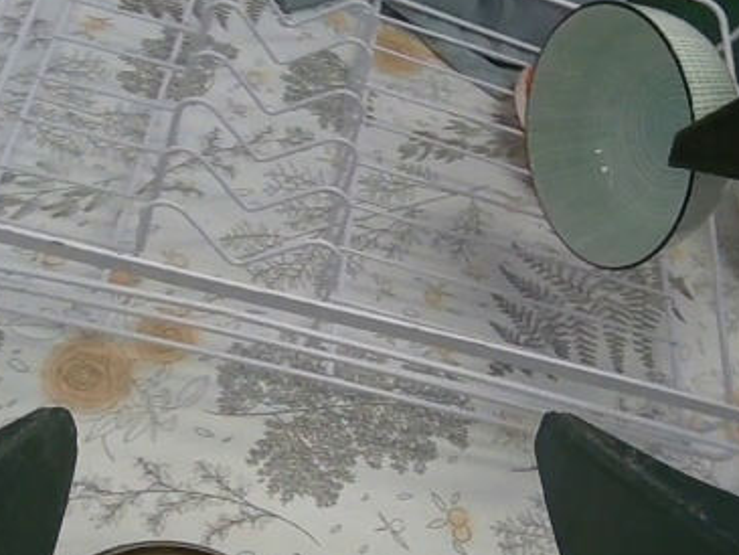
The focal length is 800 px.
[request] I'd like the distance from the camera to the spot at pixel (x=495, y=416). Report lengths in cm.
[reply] 41.1 centimetres.
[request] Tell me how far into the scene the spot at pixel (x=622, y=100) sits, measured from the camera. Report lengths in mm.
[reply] 366 millimetres.
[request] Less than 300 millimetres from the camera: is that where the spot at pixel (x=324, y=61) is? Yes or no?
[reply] No.
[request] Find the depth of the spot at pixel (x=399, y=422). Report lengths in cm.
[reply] 39.3 centimetres.
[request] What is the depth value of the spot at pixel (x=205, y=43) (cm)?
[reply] 47.5 centimetres.
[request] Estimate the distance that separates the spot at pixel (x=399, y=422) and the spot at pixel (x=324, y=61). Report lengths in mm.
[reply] 233 millimetres.
